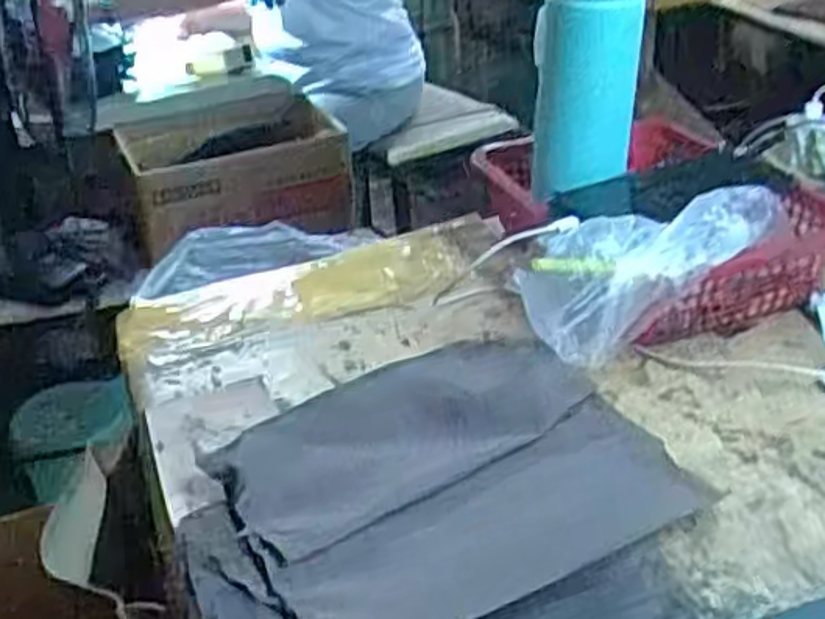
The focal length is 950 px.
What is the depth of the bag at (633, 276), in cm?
61.2
